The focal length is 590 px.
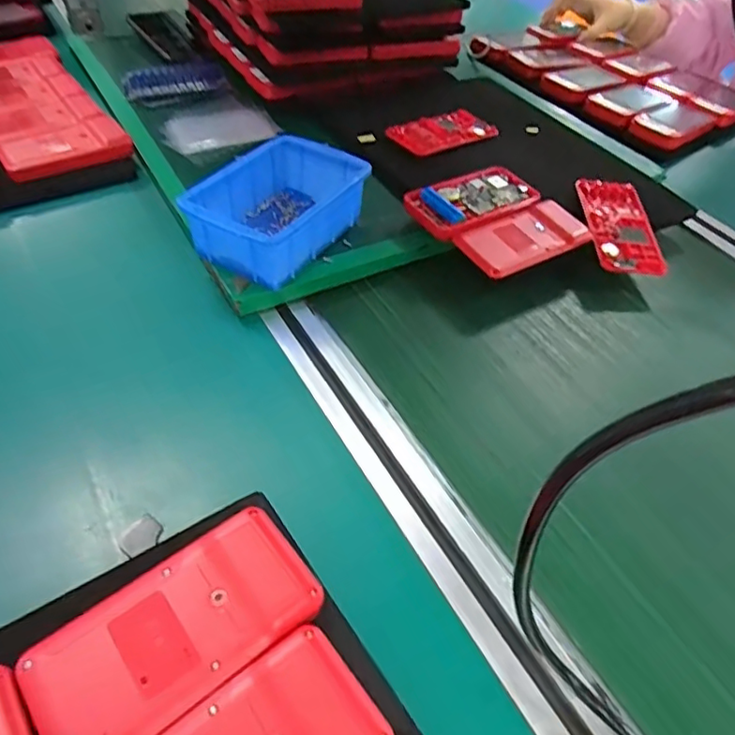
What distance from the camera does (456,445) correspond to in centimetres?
51.7

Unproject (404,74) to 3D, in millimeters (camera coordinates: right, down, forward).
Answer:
(49, -384, 774)

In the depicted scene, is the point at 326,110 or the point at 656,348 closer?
the point at 656,348

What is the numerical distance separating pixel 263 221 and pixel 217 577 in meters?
0.352

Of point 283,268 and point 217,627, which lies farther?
point 283,268

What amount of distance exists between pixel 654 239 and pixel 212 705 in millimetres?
518

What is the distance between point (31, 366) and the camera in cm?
70.5

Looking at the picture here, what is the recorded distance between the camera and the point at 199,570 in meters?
0.278

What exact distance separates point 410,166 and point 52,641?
52.9 centimetres

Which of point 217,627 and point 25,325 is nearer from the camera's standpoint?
point 217,627

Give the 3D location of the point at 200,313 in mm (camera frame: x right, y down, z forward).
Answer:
(-213, -68, 750)

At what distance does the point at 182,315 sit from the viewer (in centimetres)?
74.3

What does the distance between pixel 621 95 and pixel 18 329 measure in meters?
0.816

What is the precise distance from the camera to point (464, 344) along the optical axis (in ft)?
1.670

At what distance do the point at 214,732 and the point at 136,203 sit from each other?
20.62 inches

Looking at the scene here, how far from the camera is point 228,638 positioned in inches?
10.17

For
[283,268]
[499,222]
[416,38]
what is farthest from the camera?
[416,38]

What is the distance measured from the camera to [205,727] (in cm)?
23.6

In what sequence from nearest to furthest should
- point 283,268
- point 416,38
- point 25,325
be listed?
point 283,268, point 25,325, point 416,38

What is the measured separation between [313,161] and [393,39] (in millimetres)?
284

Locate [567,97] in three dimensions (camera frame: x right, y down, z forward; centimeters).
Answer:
(26.0, -35.1, 76.6)

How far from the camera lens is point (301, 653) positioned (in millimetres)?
255

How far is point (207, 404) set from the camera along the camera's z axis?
0.825 m
